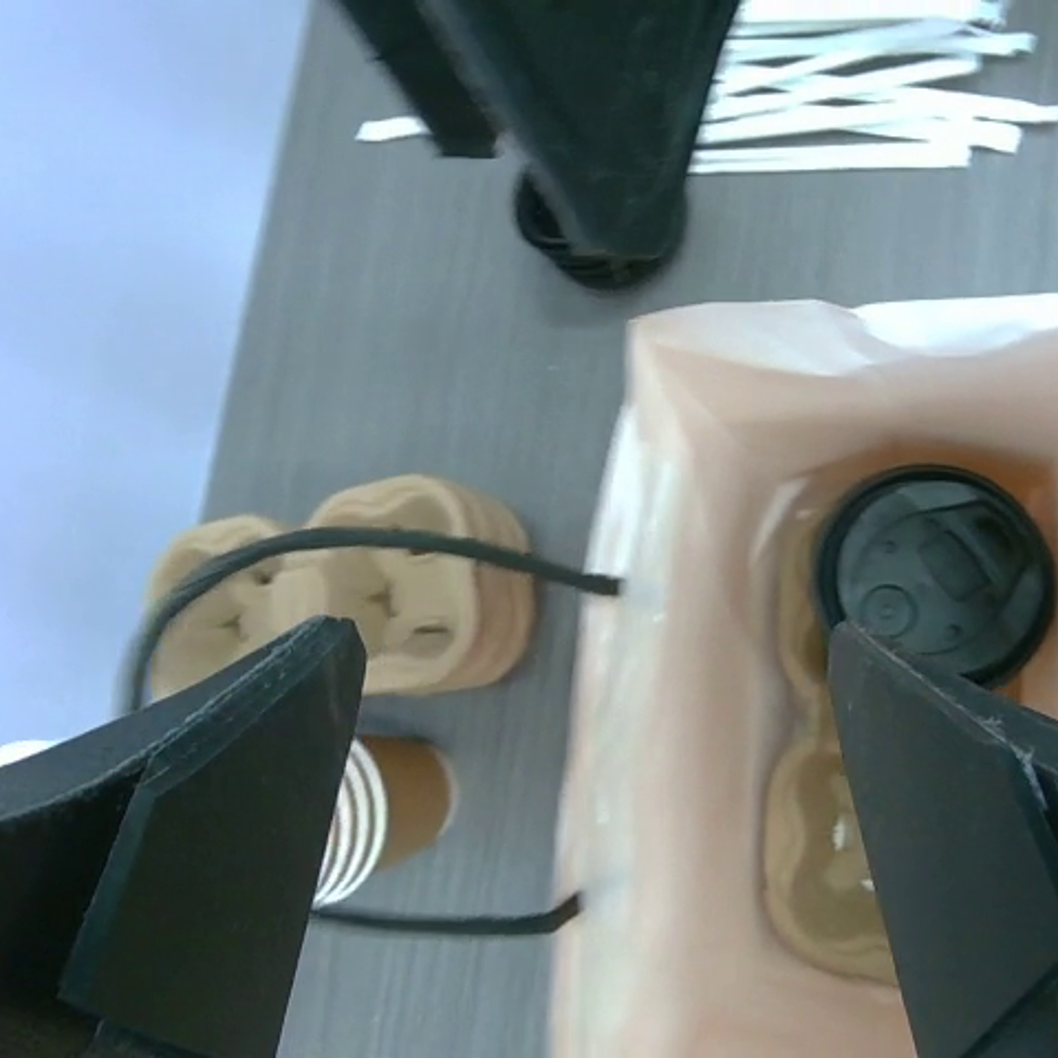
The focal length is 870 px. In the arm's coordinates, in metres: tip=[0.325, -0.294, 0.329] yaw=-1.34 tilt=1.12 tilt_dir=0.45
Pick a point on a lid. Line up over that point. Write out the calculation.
Lid: pixel (931, 560)
Spot straight below the gripper: (857, 679)
Gap right in the picture: about 0.047 m
Gap up in the picture: about 0.036 m
Picture right, in the arm's axes = (cos(yaw), sin(yaw)) = (cos(-1.34), sin(-1.34)) = (0.229, -0.973)
Picture up, in the arm's axes = (-sin(yaw), cos(yaw)) = (0.973, 0.229)
Move = gap right * picture right + gap up * picture up = 0.047 * (0.229, -0.973) + 0.036 * (0.973, 0.229) = (0.046, -0.037) m
New position = tip + move = (0.325, -0.294) + (0.046, -0.037) = (0.371, -0.331) m
Distance to move = sqrt(0.046^2 + (-0.037)^2) = 0.059 m
Lined up already (within 0.02 m)? 0.059 >= 0.02, so no
